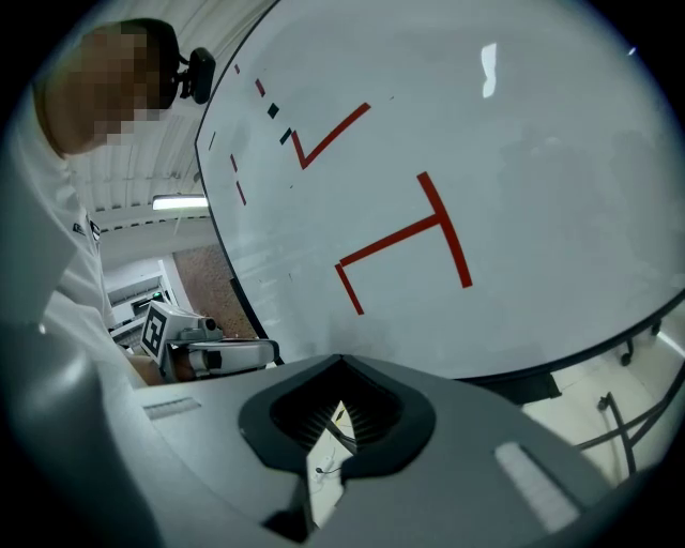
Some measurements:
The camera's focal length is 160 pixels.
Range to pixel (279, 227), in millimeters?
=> Depth: 261 mm.
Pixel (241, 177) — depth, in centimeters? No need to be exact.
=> Close to 28 cm.
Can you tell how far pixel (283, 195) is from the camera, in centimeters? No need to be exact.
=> About 23 cm.
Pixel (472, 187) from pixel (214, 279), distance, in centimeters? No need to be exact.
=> Around 543 cm, point to point.
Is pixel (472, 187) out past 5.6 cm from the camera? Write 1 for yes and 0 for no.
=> 1
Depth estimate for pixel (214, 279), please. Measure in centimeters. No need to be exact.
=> 393 cm.
